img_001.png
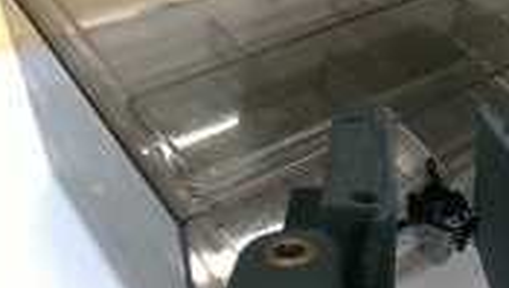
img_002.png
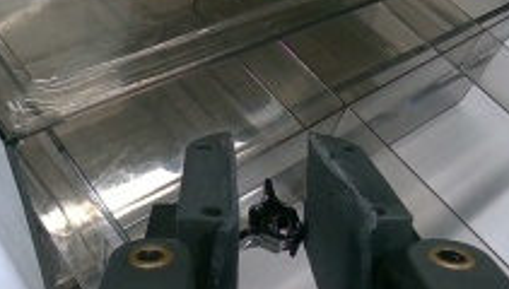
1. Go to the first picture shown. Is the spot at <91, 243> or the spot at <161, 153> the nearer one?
The spot at <161, 153> is in front.
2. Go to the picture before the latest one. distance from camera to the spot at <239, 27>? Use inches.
Close to 11.8 inches.
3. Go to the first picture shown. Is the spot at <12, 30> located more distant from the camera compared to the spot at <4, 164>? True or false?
False
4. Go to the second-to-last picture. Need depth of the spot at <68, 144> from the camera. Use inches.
9.6 inches, roughly.
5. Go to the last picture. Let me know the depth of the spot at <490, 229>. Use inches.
That's 9.4 inches.
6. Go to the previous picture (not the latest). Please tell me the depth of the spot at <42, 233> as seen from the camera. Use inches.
It's roughly 11.0 inches from the lens.
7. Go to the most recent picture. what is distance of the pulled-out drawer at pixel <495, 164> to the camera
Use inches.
10.6 inches, roughly.
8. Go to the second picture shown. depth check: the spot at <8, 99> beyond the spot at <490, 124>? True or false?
False
